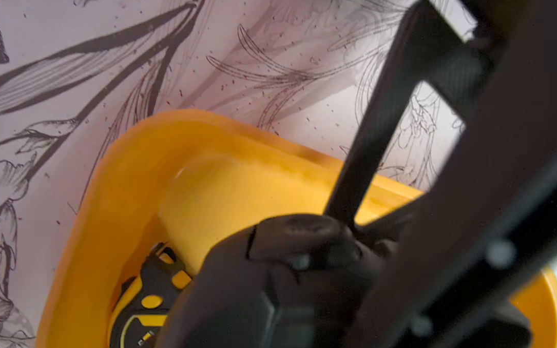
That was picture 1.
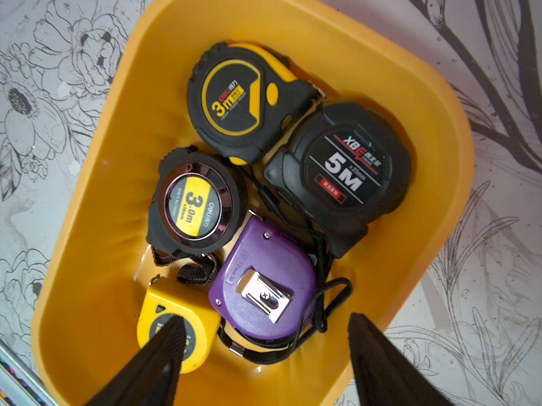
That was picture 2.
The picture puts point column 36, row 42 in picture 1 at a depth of 25.1 cm.
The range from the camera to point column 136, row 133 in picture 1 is 17.7 cm.
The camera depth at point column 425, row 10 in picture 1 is 8.3 cm.
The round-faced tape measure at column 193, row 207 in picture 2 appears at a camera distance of 13.7 cm.
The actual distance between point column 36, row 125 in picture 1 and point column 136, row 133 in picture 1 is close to 12.1 cm.
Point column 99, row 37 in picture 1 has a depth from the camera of 24.9 cm.
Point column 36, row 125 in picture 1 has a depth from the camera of 25.0 cm.
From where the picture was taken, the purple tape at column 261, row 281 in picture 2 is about 14.2 cm away.
